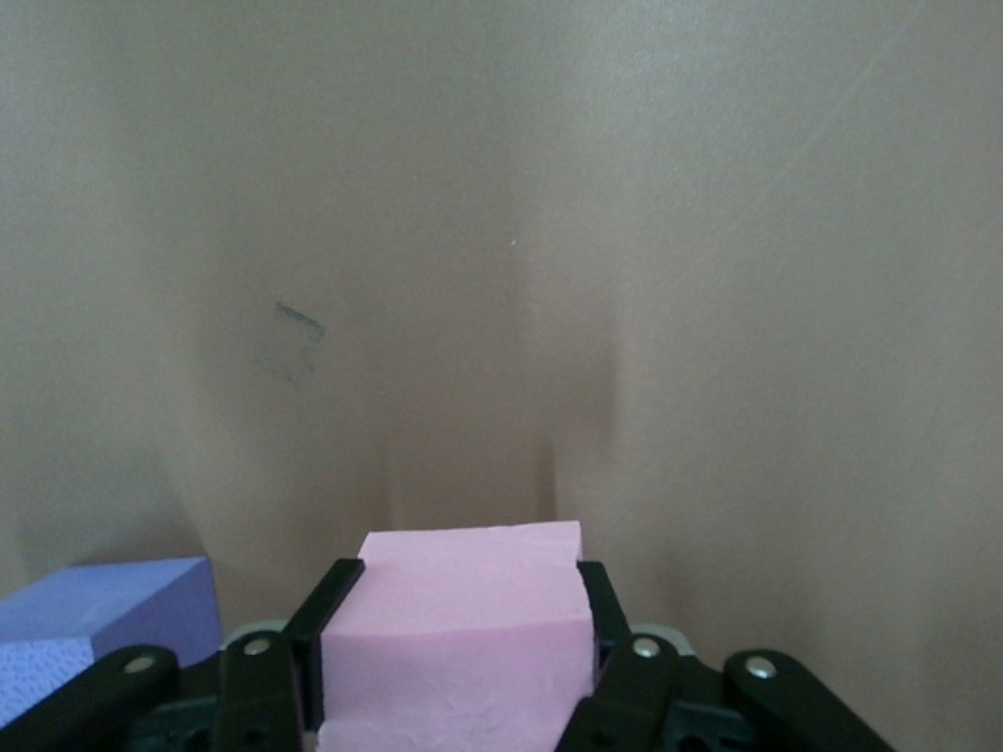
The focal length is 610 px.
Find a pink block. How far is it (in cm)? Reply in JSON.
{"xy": [458, 646], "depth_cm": 11.9}
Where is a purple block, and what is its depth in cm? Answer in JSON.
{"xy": [79, 614], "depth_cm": 18.6}
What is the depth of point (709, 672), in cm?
11.5
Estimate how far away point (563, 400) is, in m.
0.21
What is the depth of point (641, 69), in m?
0.20
